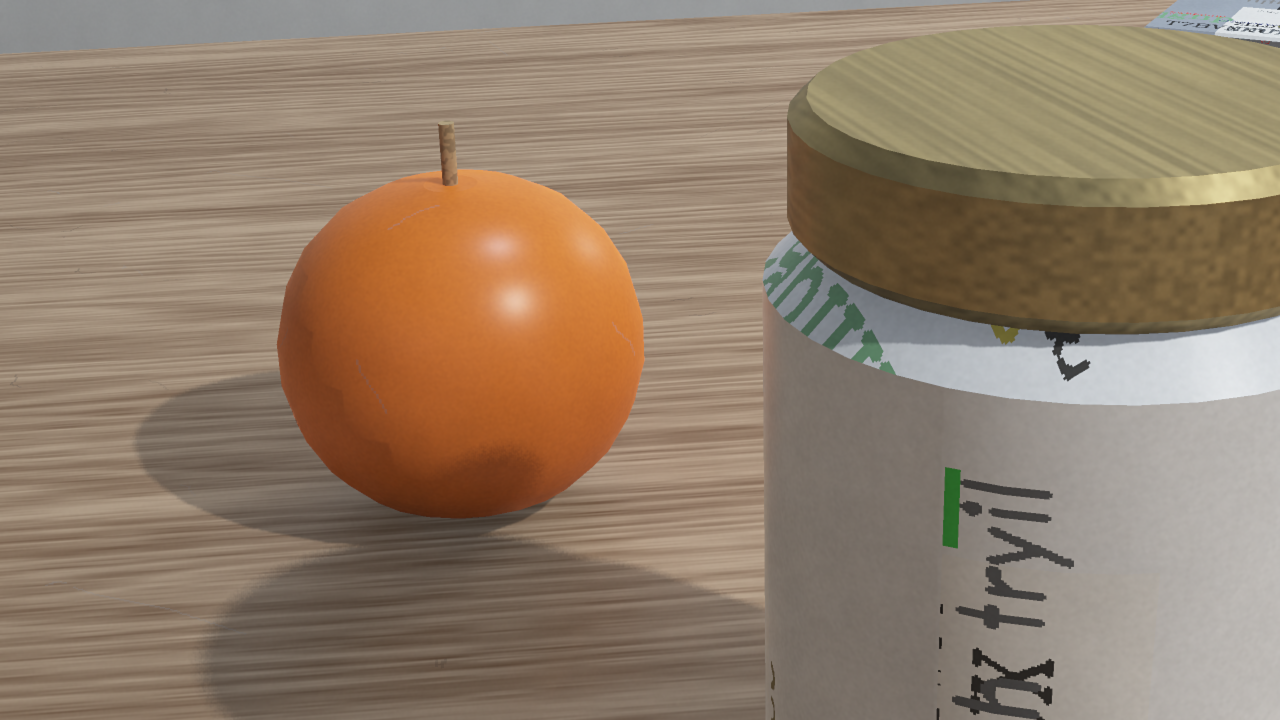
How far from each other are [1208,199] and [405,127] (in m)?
0.388

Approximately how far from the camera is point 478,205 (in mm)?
304

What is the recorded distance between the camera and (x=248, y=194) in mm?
488

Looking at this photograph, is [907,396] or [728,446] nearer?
[907,396]

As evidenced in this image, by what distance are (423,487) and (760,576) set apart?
0.055 meters

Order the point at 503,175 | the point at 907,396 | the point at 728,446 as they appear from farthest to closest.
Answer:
the point at 728,446
the point at 503,175
the point at 907,396

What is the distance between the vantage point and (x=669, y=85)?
1.867 ft

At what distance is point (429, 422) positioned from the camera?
0.967 feet

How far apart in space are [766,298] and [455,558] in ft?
0.404

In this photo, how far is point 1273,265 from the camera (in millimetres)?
175

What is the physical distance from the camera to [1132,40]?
0.215m

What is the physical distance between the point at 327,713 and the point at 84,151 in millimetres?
296

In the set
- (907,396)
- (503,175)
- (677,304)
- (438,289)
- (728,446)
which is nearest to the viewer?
(907,396)

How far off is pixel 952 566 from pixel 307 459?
7.24 inches

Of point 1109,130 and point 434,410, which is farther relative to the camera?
point 434,410

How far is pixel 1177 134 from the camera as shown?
0.183m

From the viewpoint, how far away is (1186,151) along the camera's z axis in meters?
0.178

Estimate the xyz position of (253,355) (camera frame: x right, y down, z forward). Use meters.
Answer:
(-0.078, -0.001, 0.392)

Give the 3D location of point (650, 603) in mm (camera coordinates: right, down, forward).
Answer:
(2, 37, 297)

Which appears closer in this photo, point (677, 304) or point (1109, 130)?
point (1109, 130)

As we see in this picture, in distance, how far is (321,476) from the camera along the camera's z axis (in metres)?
0.341

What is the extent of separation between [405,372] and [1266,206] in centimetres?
15.2

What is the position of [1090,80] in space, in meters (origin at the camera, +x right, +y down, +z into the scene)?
(0.047, -0.029, 0.201)
